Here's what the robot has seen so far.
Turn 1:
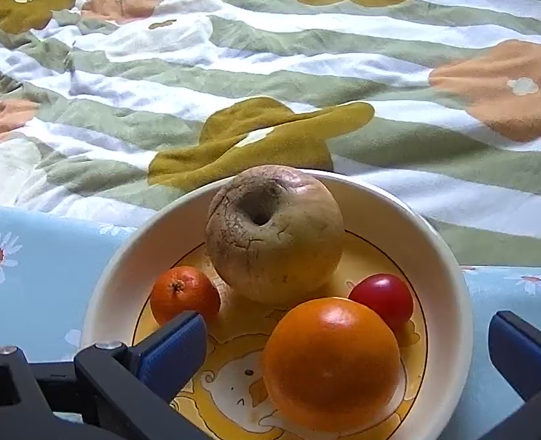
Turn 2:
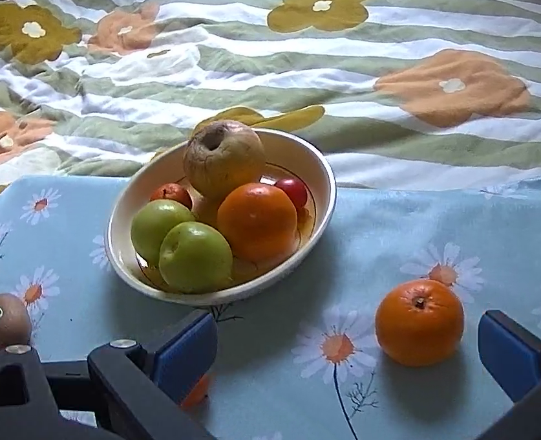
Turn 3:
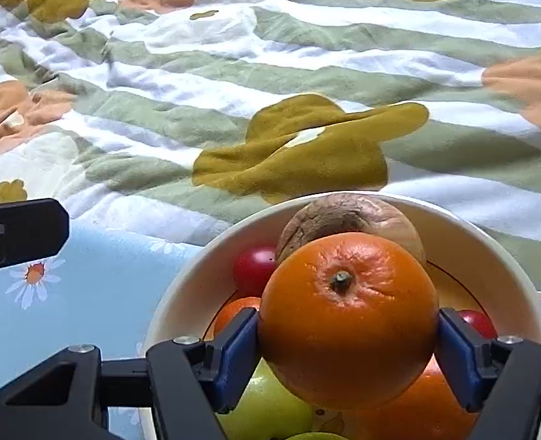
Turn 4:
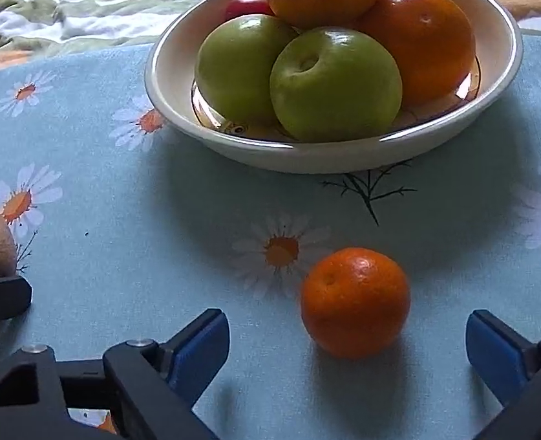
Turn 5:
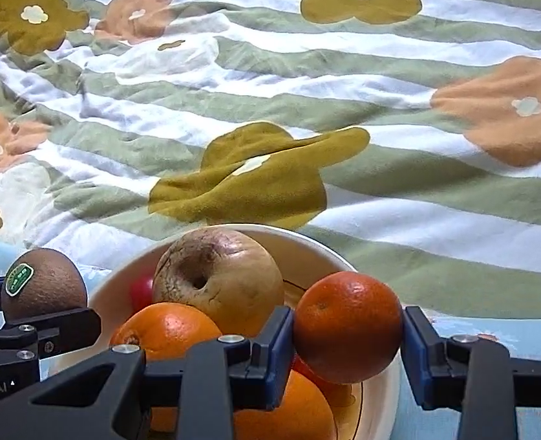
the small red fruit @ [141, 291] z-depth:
29 cm.
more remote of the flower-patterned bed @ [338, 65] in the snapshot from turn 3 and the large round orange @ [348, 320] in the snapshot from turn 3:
The flower-patterned bed.
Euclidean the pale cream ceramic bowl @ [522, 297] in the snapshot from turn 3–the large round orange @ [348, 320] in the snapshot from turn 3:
14 cm.
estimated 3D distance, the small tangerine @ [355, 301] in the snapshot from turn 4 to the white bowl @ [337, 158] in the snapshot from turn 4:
6 cm.
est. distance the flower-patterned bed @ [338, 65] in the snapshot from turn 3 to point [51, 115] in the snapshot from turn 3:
53 cm.
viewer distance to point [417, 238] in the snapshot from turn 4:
19 cm.
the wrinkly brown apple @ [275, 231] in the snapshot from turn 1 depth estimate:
22 cm.
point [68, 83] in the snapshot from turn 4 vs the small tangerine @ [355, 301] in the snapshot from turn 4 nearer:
The small tangerine @ [355, 301] in the snapshot from turn 4.
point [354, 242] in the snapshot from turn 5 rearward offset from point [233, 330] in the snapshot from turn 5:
31 cm.
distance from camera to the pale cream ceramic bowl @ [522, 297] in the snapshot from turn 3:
21 cm.
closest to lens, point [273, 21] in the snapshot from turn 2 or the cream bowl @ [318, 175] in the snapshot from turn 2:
The cream bowl @ [318, 175] in the snapshot from turn 2.
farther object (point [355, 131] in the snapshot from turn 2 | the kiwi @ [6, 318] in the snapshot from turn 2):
Point [355, 131] in the snapshot from turn 2.
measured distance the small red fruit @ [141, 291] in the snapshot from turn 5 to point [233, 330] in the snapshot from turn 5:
9 cm.
